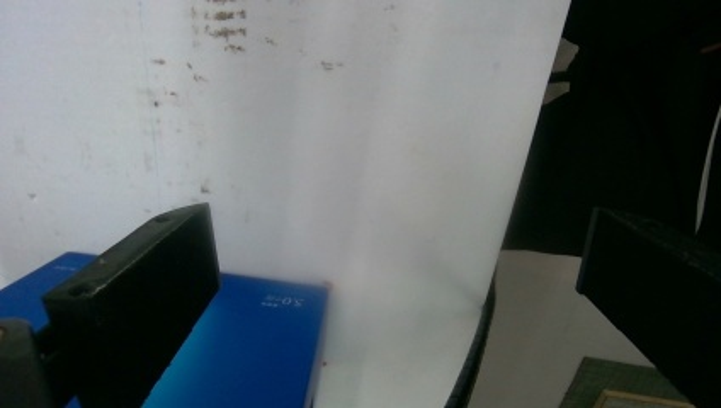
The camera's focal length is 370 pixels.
- Checking: how far is the spot at pixel (x=249, y=62) from my camera right now? I need it in millimetres. Use a full sentence.
- The distance between the lens and the spot at pixel (x=249, y=62) is 272 mm.
- Where along the depth axis is the spot at pixel (x=403, y=327), counting from the camera? I need it in millimetres. Use a full sentence.
- From the viewpoint of this photo, the spot at pixel (x=403, y=327) is 357 mm away.
- What is the distance between the camera and the spot at pixel (x=585, y=68)? I need it in millimetres. Use a full sentence.
- The distance between the lens and the spot at pixel (x=585, y=68) is 432 mm.
- Is the spot at pixel (x=568, y=391) nearer than 660 mm to the camera or not? True or false?
- false
